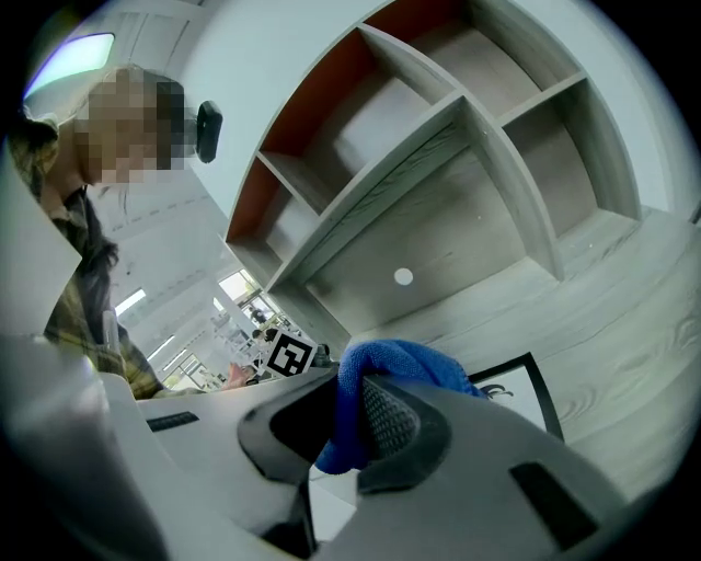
Q1. whether the point at column 425, row 222 is farther from the viewer than the cloth @ column 399, row 367
(yes/no)
A1. yes

Q2. Can you tell how far the point at column 241, row 203 is from the camera?
A2. 361 mm

Q3. Give the depth of the point at column 360, row 328 relative to the camera.
A3. 596 mm

Q4. Which is further into the scene, the point at column 236, row 312 or the point at column 362, row 210?
A4. the point at column 236, row 312

Q5. Distance of the point at column 229, row 250 from the lens?
A5. 451 mm

Q6. camera to the point at column 290, row 181 distance pls
A6. 284 mm

